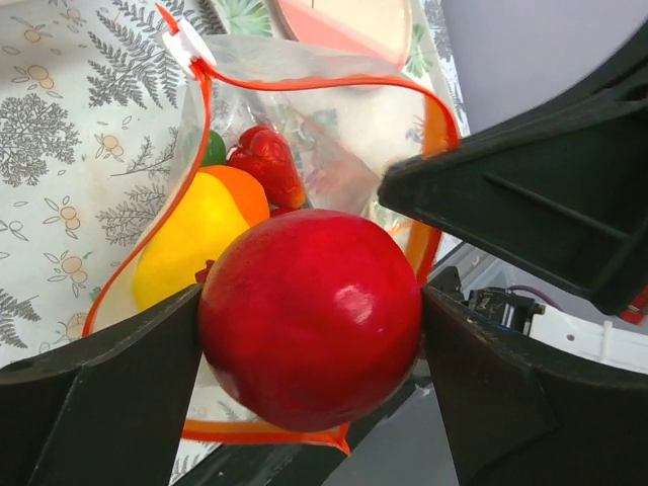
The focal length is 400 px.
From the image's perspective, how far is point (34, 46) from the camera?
0.869 feet

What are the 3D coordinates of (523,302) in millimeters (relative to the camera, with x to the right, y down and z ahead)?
(226, 60, 428)

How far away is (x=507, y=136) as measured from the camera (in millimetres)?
130

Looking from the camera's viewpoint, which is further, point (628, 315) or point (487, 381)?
point (628, 315)

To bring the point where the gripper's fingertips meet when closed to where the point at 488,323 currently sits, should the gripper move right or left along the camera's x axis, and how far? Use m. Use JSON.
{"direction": "right", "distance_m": 0.047}

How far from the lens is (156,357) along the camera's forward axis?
0.10 meters

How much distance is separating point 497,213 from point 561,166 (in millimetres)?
25

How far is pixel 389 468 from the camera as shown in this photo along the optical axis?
507 mm

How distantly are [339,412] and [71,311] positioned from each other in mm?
245

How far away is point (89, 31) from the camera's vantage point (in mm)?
286

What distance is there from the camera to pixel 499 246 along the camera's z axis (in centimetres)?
14.3

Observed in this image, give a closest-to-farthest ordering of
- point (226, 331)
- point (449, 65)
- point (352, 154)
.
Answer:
point (226, 331)
point (352, 154)
point (449, 65)

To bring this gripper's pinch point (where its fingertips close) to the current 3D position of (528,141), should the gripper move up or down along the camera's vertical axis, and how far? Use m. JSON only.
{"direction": "up", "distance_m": 0.052}

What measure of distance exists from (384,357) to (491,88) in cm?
63.4

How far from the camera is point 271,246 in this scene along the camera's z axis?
0.12 m

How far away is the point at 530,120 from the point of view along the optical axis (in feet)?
0.44

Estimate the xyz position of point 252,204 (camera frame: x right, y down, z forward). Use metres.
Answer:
(-0.043, -0.029, 0.268)

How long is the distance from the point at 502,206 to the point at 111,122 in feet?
0.92

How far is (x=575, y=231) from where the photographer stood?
13.9cm

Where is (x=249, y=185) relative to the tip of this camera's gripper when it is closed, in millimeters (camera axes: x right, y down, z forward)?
(-45, -60, 127)

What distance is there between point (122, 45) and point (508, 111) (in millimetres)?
553

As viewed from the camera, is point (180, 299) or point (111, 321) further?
point (111, 321)

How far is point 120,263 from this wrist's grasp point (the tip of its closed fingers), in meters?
0.21

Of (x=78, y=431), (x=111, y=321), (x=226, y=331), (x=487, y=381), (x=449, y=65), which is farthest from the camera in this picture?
(x=449, y=65)

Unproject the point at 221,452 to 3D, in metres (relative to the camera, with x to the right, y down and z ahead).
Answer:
(-0.085, 0.185, 0.354)

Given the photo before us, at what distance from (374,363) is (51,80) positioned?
11.63 inches
